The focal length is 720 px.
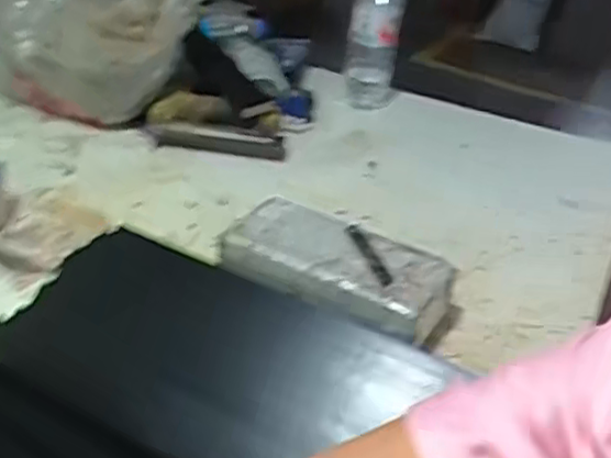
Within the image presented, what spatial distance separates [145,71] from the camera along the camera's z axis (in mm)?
998

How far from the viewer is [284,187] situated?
949 mm

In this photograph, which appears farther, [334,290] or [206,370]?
[334,290]

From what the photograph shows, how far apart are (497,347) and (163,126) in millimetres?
541

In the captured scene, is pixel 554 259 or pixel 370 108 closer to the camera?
pixel 554 259

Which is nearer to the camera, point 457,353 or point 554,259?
point 457,353

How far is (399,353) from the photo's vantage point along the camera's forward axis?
0.587 meters

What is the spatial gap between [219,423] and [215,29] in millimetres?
956

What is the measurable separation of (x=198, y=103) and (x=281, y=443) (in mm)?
650

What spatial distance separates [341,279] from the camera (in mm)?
642

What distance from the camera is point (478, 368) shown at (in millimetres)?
661

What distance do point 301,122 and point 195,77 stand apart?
23.4 centimetres

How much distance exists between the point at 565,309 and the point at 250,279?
33.4 centimetres

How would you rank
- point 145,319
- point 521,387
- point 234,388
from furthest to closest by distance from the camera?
point 145,319 → point 234,388 → point 521,387

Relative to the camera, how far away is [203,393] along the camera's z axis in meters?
0.520

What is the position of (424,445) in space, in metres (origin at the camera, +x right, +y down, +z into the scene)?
(0.053, 0.096, 0.321)

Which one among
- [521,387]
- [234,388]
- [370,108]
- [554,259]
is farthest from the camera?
[370,108]

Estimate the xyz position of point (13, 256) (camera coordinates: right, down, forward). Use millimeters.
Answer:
(-304, 29, 739)

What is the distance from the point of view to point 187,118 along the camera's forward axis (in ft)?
3.413

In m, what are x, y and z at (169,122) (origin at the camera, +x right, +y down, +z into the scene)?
(-0.186, -0.146, 0.977)

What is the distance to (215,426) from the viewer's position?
0.496m

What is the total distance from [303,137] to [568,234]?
0.375 m

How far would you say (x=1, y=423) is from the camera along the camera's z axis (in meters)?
0.472
